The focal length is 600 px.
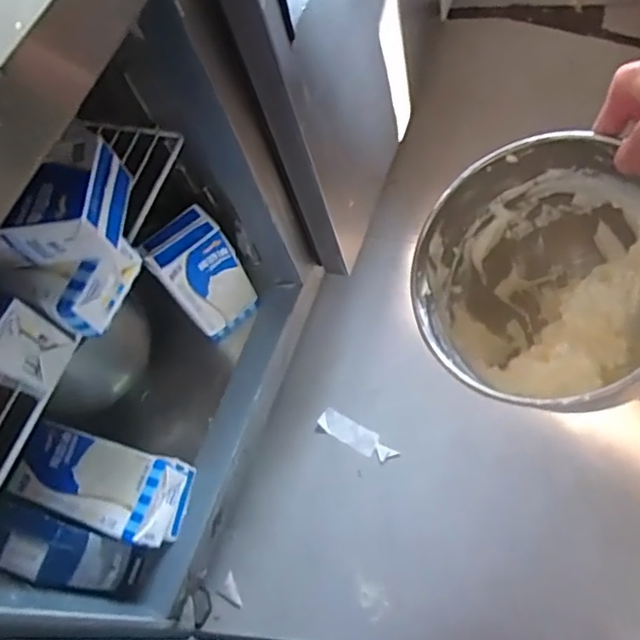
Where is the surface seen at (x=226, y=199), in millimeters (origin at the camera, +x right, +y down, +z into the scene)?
(-128, -165, 816)

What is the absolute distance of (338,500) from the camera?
94.1cm

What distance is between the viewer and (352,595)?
872 mm

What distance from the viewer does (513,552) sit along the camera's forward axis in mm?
889

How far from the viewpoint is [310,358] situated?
1.06 m

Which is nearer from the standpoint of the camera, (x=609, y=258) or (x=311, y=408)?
(x=609, y=258)

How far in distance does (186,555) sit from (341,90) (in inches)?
26.15

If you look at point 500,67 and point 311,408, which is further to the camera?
point 500,67

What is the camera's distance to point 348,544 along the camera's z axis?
909 millimetres

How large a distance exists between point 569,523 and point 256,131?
0.72 metres

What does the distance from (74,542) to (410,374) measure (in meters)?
0.59

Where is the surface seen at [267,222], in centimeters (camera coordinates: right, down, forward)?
(-7.5, -13.9, 85.9)

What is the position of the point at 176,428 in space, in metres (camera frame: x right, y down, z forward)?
(-0.228, 0.172, 0.953)

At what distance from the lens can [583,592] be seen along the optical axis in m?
0.84

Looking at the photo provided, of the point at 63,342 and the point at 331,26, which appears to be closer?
the point at 63,342

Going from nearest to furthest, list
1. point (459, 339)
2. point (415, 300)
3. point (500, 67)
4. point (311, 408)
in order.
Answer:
point (415, 300) → point (459, 339) → point (311, 408) → point (500, 67)

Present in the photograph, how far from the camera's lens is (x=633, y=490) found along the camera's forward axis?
2.953ft

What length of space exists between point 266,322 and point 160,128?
32.6cm

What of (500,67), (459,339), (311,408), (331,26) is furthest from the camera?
(500,67)

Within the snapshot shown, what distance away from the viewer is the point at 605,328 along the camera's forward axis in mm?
542

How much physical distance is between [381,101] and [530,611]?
0.78 meters

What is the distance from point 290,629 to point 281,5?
792mm

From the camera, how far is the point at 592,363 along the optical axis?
53.7 cm
